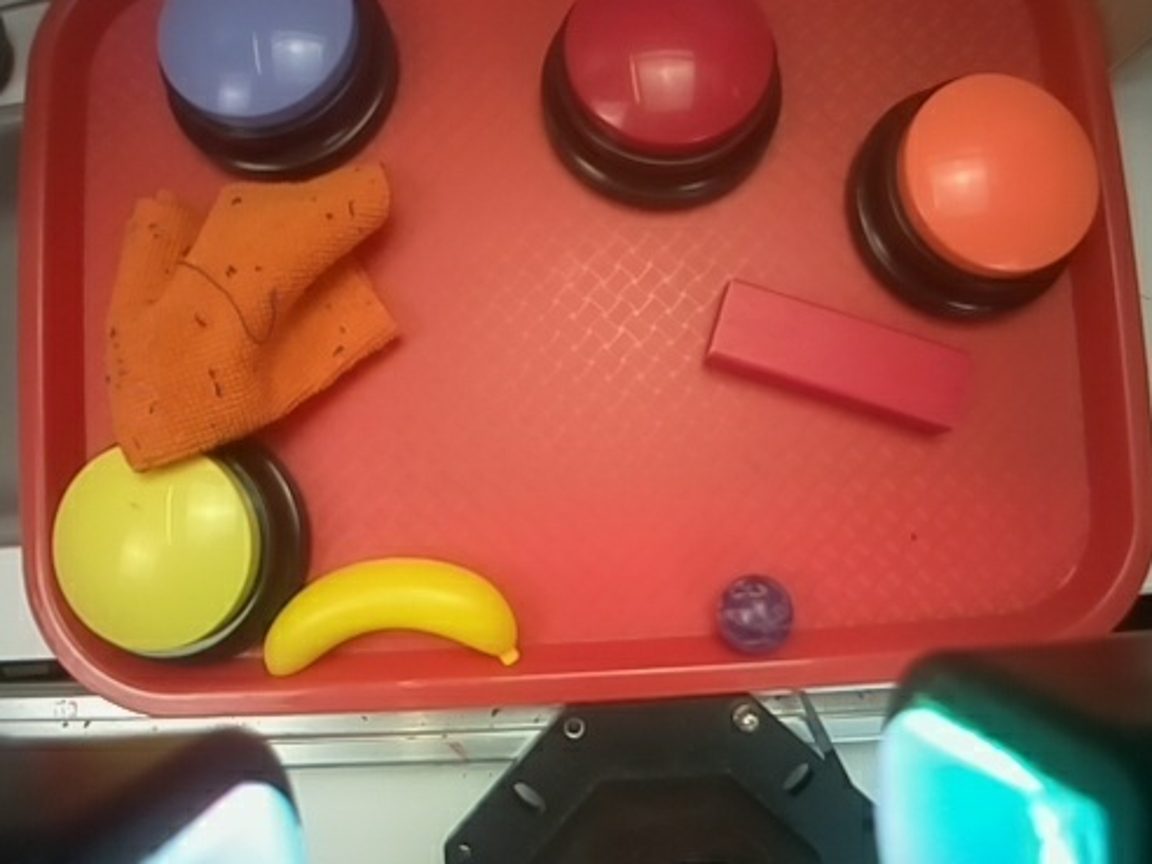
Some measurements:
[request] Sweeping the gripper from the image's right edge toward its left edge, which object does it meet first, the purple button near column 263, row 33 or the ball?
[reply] the ball
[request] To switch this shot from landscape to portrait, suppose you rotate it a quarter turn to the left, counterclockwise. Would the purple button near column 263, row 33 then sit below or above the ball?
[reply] below
